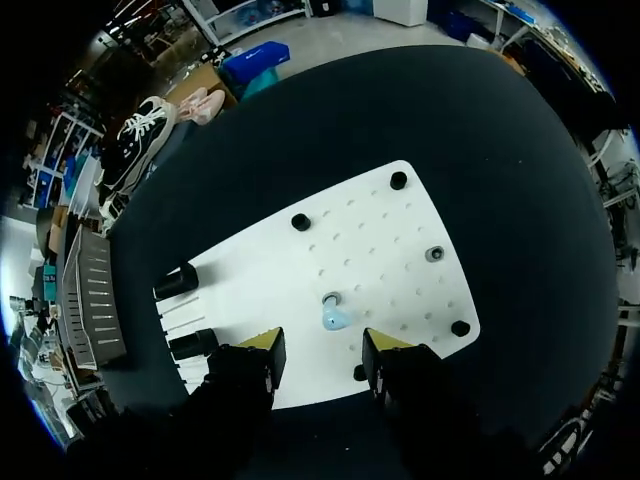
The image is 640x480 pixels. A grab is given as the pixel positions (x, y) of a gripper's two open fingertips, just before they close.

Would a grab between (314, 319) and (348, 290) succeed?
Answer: Yes

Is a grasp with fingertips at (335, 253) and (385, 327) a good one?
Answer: No

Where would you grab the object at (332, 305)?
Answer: [[313, 322], [357, 293]]

